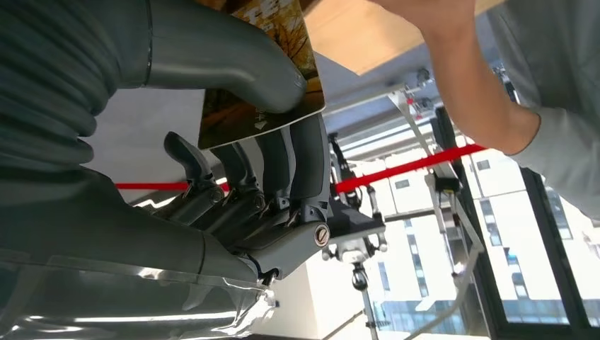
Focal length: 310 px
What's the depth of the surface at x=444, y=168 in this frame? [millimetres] 2496
